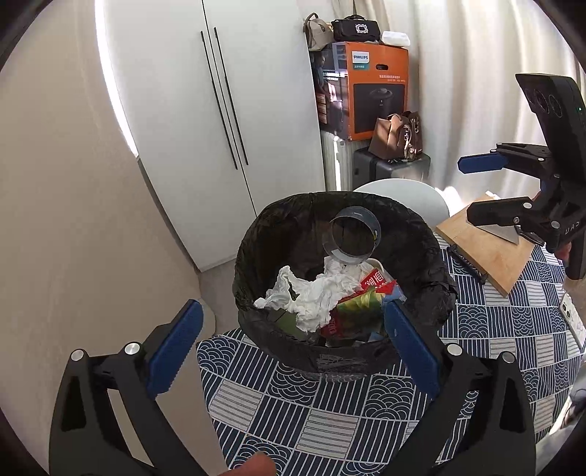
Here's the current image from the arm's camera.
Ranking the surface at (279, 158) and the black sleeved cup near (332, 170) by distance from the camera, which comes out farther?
Can't see any black sleeved cup.
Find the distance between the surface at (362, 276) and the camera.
0.281 m.
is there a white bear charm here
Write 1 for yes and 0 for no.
0
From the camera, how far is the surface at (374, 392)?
0.263 m.
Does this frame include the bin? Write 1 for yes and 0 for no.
1
